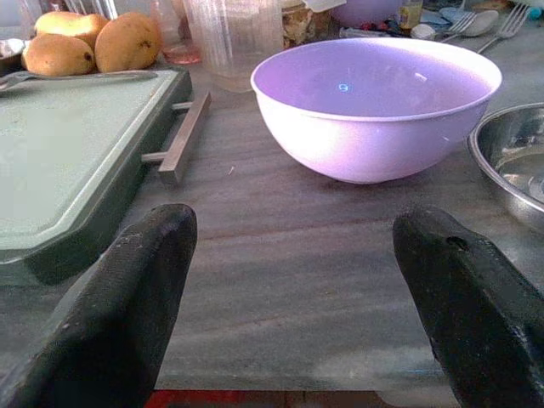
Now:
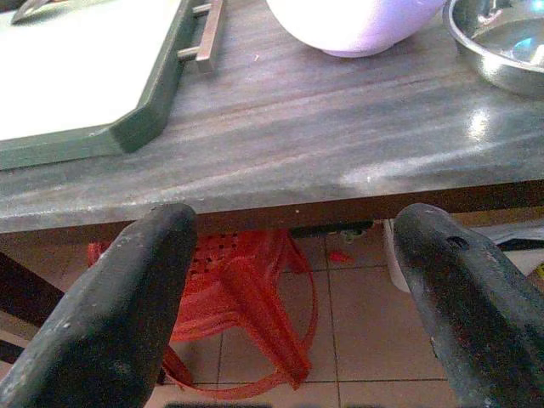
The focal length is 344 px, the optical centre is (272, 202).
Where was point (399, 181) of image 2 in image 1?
[393, 379]
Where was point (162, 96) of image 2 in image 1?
[110, 211]
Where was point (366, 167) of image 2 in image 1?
[349, 356]
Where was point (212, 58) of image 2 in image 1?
[178, 168]
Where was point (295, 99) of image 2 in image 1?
[267, 232]
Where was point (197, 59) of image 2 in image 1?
[160, 169]
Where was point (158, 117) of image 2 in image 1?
[97, 241]
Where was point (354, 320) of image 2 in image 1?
out of view
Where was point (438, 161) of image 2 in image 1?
hidden
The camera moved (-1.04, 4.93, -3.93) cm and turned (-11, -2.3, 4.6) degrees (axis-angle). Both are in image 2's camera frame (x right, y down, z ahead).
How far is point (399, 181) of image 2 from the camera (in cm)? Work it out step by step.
Same point in image 1: (393, 379)
Lens distortion: small
With the camera's turn undone = (393, 379) rotated by (11, 2.3, -4.6) degrees = (410, 294)
Parallax in y = 294 − 181 = 113 px
Pixels from centre = 294 − 202 = 92 px
Depth = (focal length × move down − pixels from centre × move ahead) ÷ parallax = (344 × 4.93 − 92 × (-3.93)) ÷ 113 = (1695.92 − (-361.56)) ÷ 113 = 2057.48 ÷ 113 = 18.2 cm
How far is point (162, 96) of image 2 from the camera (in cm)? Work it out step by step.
Same point in image 1: (110, 211)
Lens distortion: small
With the camera's turn undone = (110, 211) rotated by (11, 2.3, -4.6) degrees = (124, 157)
Parallax in y = 157 − 96 = 61 px
Pixels from centre = 157 − 202 = -45 px
Depth = (focal length × move down − pixels from centre × move ahead) ÷ parallax = (344 × 4.93 − (-45) × (-3.93)) ÷ 61 = (1695.92 − 176.85) ÷ 61 = 1519.07 ÷ 61 = 24.9 cm
